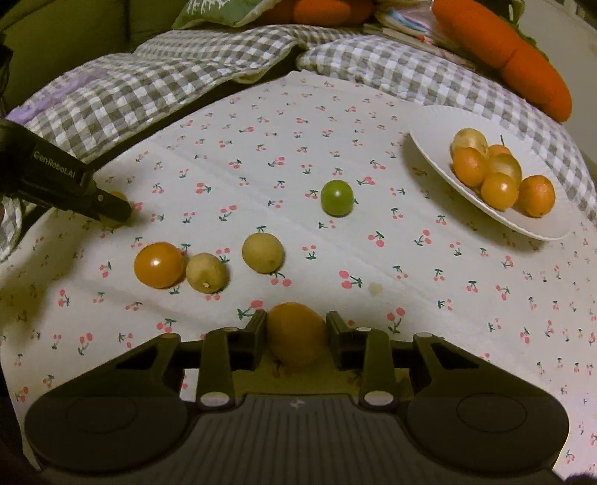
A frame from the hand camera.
Q: With the white plate seen at (434,125) as the reference, is the yellow fruit seen at (297,332) down or up on screen?
(A) down
(B) up
A: A
Q: Quick one: in the image, is the yellow fruit seen at (297,332) right of the cloth seen at (415,260) or left of it?
(A) right
(B) left
A: B
Q: In the wrist camera image, does the white plate seen at (434,125) need to be moved right or left to be at the green fruit seen at (336,192)?
(A) right
(B) left
A: B
